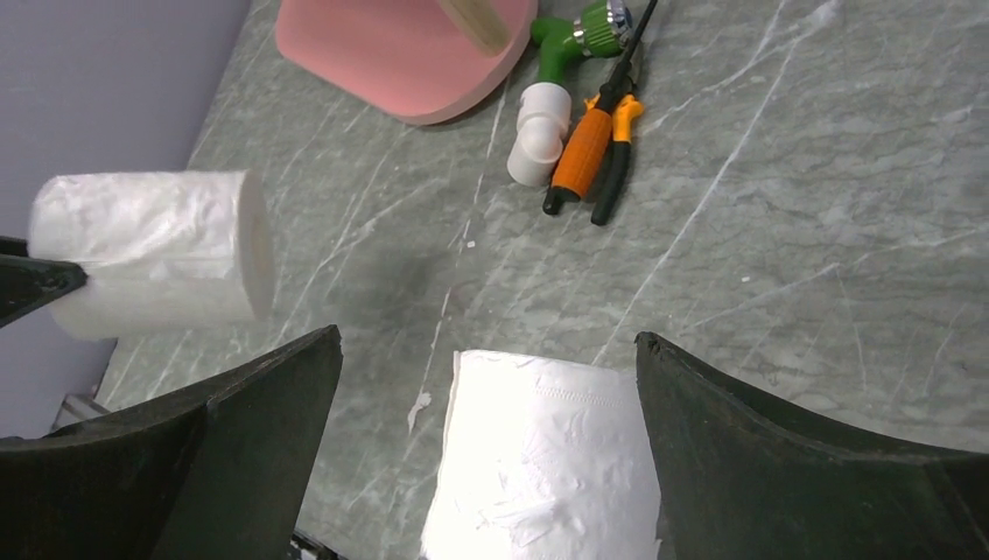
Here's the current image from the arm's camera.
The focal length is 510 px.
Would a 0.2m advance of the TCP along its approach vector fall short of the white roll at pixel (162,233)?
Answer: No.
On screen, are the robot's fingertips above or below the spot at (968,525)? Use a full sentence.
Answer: In the frame, the robot's fingertips are above the spot at (968,525).
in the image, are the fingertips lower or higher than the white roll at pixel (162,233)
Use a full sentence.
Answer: The fingertips are lower in the image.
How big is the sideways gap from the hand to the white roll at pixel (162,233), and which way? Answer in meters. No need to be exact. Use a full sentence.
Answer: Compared with the fingertips, the white roll at pixel (162,233) sits off to the side by 0.19m to the left.
